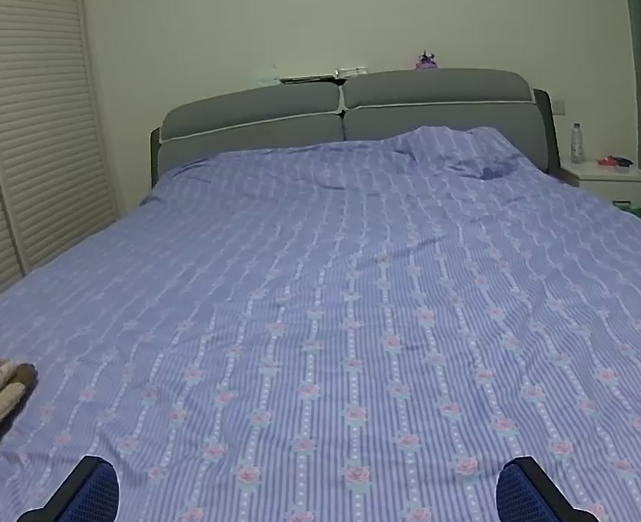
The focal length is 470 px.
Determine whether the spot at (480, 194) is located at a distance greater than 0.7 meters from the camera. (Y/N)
Y

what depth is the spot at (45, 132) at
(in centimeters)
It's roughly 189.5 centimeters from the lens.

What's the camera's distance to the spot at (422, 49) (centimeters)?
Roughly 209.6 centimeters from the viewpoint.

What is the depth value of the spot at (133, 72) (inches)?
The camera is 89.3 inches from the spot at (133, 72).

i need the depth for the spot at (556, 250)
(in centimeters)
Close to 79.1 centimeters.

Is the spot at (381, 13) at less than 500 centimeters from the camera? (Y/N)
Y

